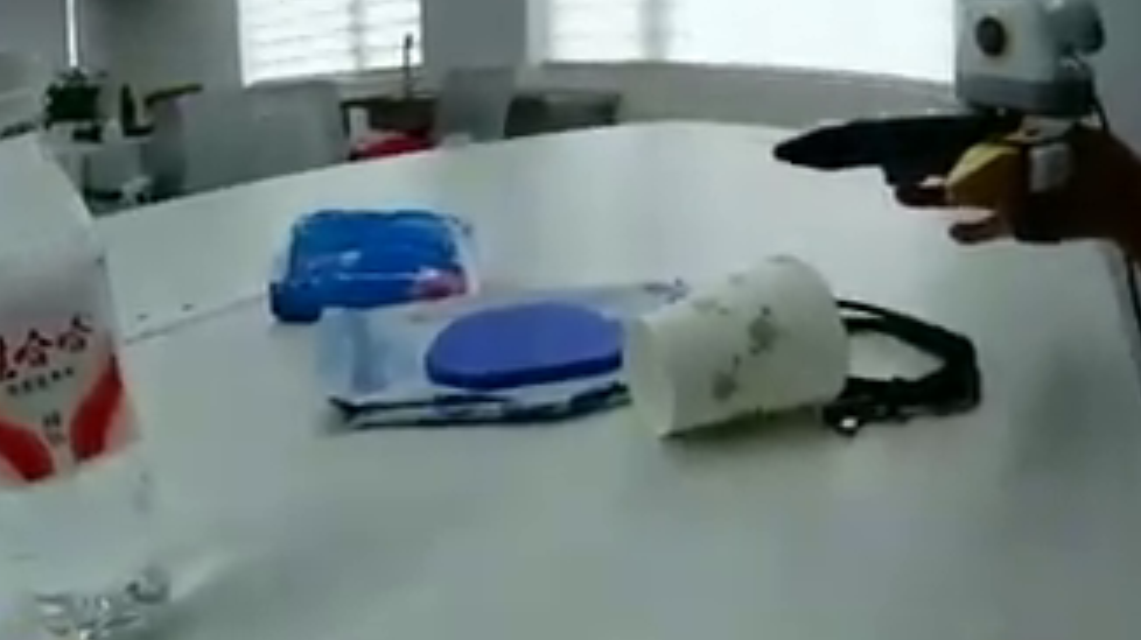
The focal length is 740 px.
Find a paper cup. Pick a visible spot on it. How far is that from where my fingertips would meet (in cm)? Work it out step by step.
Where the fingertips would meet: pixel (537, 608), depth ≈ 12.4 cm
Paper cup: pixel (750, 344), depth ≈ 29.8 cm
Ahead = object depth − fingertip depth = 29.8 − 12.4 = 17.4 cm
Right of the fingertips ≈ 8.5 cm
Down from the fingertips ≈ -4.2 cm
Total distance = √(ahead² + right² + down²) = √(17.4² + 8.5² + (-4.2)²) = 19.8 cm
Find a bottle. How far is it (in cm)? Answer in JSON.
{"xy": [19, 295], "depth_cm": 14.9}
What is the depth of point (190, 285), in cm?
57.4
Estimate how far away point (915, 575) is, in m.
0.219
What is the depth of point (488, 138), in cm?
243.6
